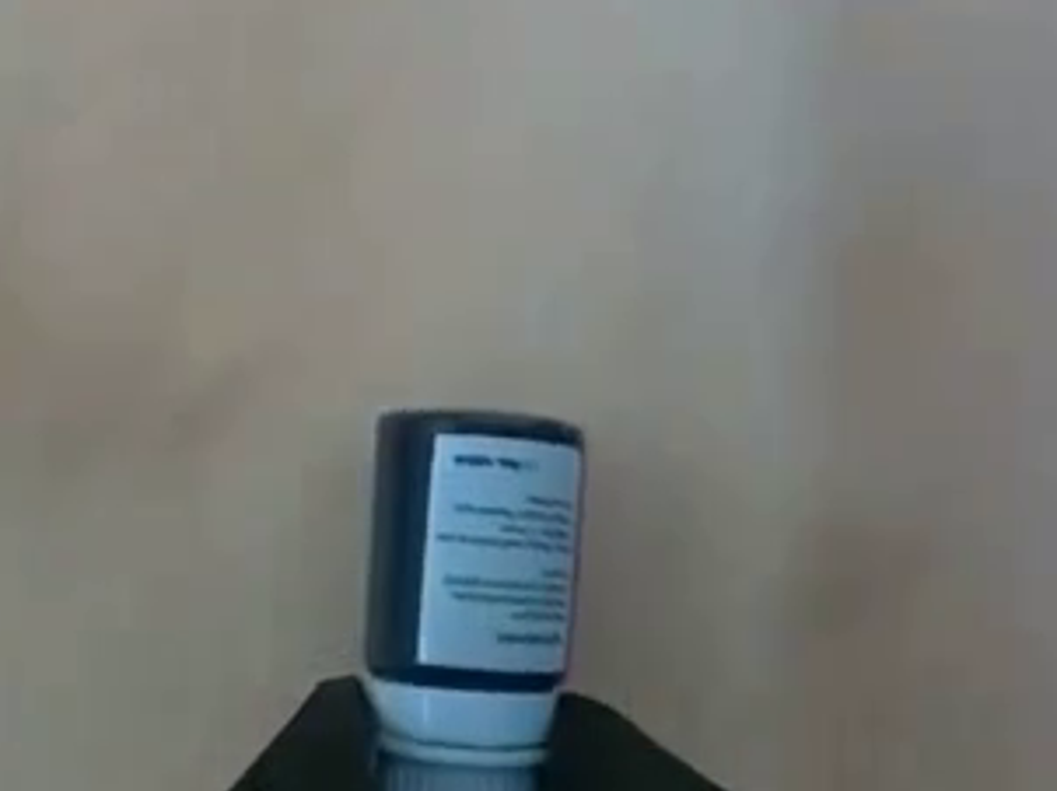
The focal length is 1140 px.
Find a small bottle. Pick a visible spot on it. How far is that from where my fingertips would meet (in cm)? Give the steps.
Where the fingertips would meet: pixel (471, 742), depth ~ 11.0 cm
Small bottle: pixel (477, 474), depth ~ 9.0 cm
Forward = object depth - fingertip depth = 9.0 - 11.0 = -2.0 cm
Right of the fingertips ~ -0.1 cm
Down from the fingertips ~ -2.5 cm
Straight-line distance = sqrt(forward**2 + right**2 + down**2) = sqrt((-2.0)**2 + (-0.1)**2 + (-2.5)**2) = 3.2 cm
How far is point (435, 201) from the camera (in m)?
0.109
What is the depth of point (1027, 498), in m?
0.112
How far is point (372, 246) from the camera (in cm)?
10.8
